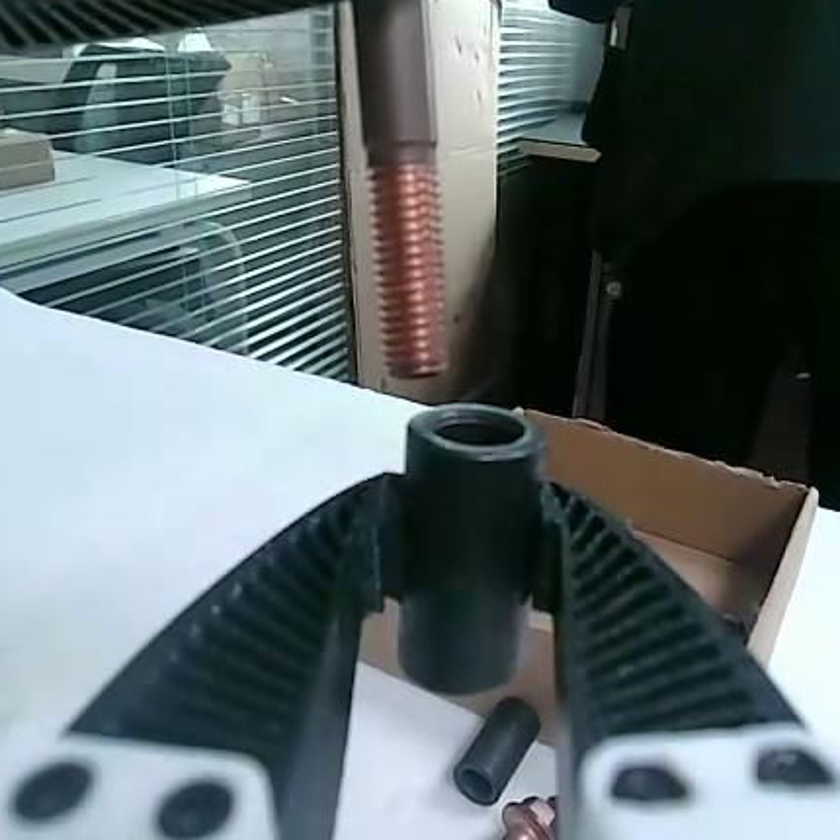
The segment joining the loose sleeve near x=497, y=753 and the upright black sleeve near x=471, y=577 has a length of 0.197 m.
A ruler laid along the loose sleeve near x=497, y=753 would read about 0.038 m.
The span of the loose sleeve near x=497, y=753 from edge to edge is 0.017 m.
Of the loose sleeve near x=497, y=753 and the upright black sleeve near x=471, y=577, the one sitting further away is the loose sleeve.
